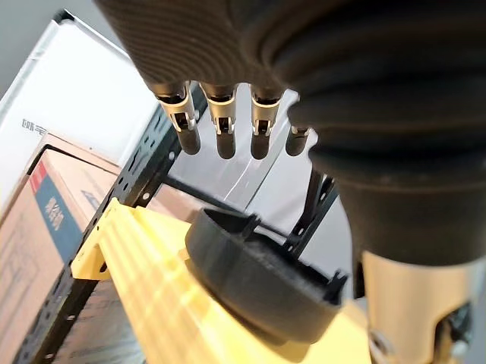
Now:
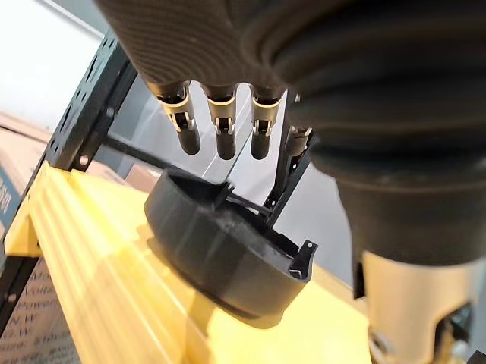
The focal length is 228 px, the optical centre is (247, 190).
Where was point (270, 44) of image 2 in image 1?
on the gripper
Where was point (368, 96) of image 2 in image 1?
on the gripper
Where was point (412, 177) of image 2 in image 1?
on the gripper
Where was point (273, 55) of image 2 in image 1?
on the gripper
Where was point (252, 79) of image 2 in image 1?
on the gripper
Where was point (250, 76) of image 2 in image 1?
on the gripper
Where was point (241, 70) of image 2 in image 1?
on the gripper
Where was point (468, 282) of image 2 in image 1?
on the gripper
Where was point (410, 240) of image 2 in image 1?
on the gripper
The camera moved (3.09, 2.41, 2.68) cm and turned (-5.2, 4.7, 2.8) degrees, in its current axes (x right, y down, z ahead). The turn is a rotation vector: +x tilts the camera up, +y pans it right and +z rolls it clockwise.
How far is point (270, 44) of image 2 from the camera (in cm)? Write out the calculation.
Same point in image 1: it moves with the camera, so can't triangulate
Estimated depth ≈ 5.7 cm
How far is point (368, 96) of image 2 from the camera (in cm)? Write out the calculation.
Same point in image 1: it moves with the camera, so can't triangulate
Estimated depth ≈ 4.6 cm
